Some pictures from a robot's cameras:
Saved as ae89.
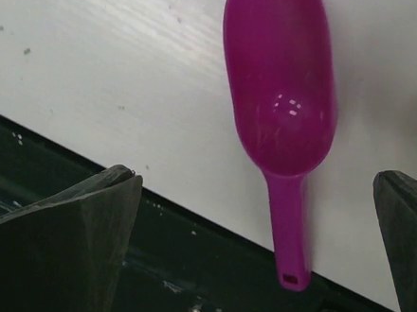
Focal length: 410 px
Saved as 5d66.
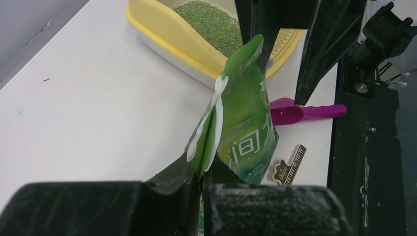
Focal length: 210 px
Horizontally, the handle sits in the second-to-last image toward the right.
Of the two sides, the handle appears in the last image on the right.
